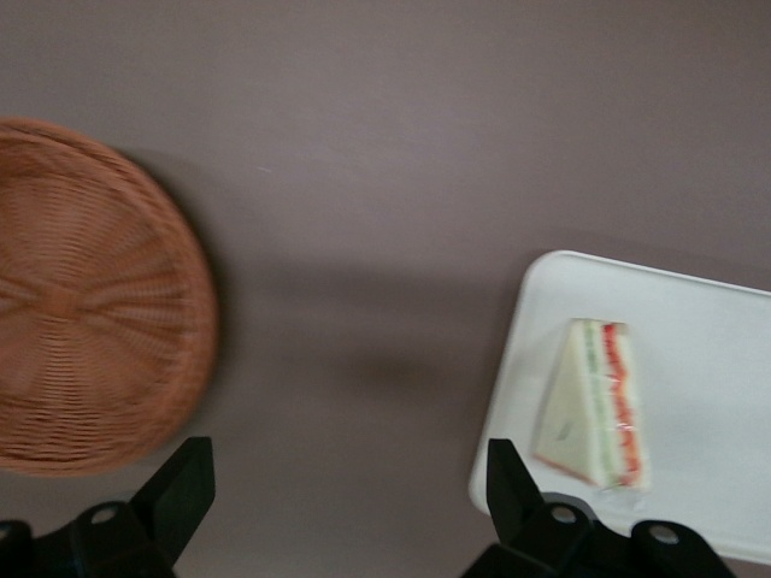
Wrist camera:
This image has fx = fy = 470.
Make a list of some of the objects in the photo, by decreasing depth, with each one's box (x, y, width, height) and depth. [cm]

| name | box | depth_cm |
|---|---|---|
| white tray | [470, 252, 301, 312] | 42.9 |
| brown wicker basket | [0, 118, 217, 358] | 41.4 |
| wrapped sandwich | [534, 319, 117, 171] | 35.9 |

